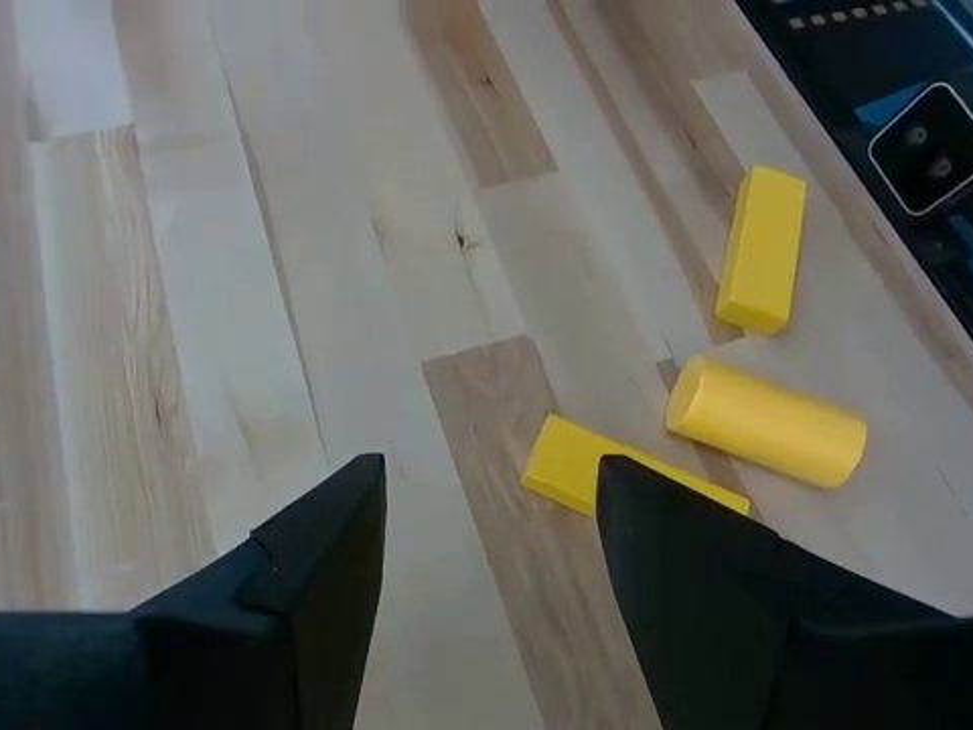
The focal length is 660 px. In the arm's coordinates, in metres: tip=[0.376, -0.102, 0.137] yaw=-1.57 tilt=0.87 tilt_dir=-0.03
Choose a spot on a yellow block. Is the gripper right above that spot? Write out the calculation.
Yellow block: pixel (757, 290)
Spot straight below the gripper: (456, 613)
Gap right in the picture ~ 0.121 m
Gap up in the picture ~ 0.120 m
Picture right, in the arm's axes = (cos(yaw), sin(yaw)) = (cos(-1.57), sin(-1.57)) = (0.001, -1.000)
Picture up, in the arm's axes = (-sin(yaw), cos(yaw)) = (1.000, 0.001)
Move = gap right * picture right + gap up * picture up = 0.121 * (0.001, -1.000) + 0.120 * (1.000, 0.001) = (0.120, -0.121) m
Goal = tip + move = (0.376, -0.102) + (0.120, -0.121) = (0.496, -0.223) m
Distance to move = sqrt(0.120**2 + (-0.121)**2) = 0.170 m
Lined up (within 0.02 m)? 0.170 >= 0.02, so no
